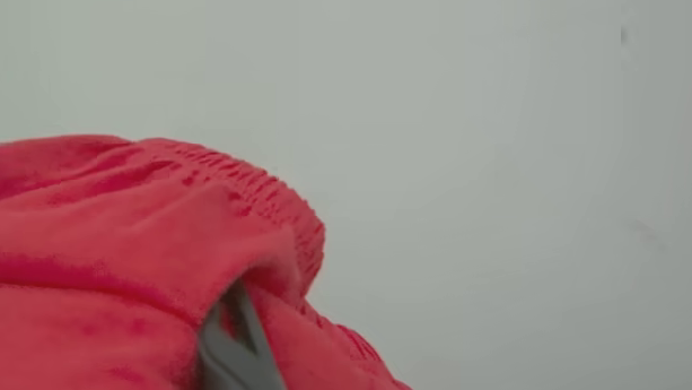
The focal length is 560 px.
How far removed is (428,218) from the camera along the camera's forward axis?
57.5 centimetres

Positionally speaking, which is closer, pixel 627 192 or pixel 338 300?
pixel 627 192

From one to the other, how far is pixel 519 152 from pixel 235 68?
282 millimetres

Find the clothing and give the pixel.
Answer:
(70, 313)

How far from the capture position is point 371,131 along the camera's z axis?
1.852 feet

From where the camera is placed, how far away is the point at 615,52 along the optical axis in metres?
0.502

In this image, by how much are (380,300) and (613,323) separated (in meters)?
0.208

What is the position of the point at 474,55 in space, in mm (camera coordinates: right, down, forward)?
(105, -119, 525)

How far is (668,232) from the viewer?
531mm

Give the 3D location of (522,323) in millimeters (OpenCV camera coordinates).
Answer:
(165, 126, 583)

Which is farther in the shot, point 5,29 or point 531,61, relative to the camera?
point 5,29

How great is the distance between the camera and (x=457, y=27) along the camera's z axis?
0.522m

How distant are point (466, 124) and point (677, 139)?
0.514 ft

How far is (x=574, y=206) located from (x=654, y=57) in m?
0.130

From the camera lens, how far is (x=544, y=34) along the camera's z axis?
0.510 m

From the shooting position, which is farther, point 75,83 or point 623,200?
point 75,83

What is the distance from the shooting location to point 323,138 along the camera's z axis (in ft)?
1.892

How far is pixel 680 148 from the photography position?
20.11 inches
